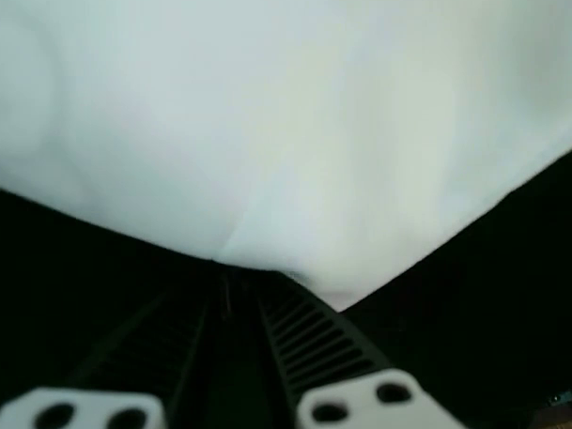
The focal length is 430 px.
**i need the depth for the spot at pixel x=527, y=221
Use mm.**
125 mm

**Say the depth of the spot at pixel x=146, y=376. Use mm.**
94 mm

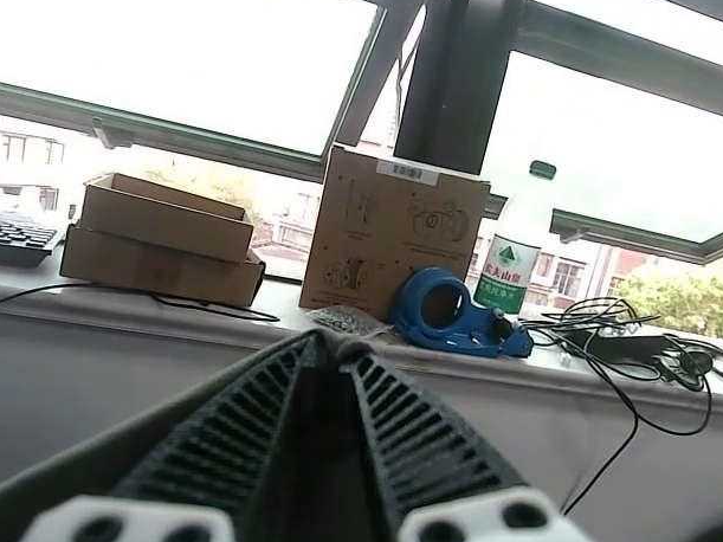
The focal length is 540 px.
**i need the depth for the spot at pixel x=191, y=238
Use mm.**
550 mm

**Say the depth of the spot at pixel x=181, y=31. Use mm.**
805 mm

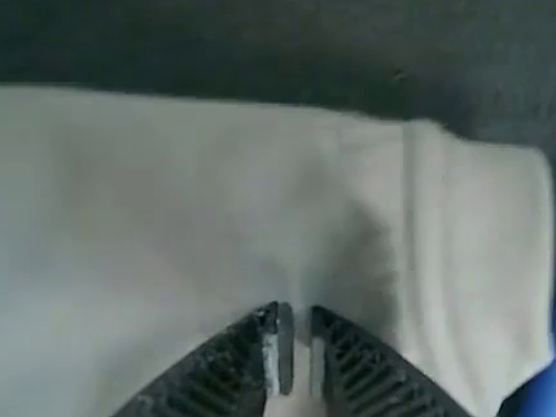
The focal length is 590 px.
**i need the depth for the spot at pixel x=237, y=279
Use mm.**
137 mm

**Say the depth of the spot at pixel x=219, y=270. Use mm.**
137 mm

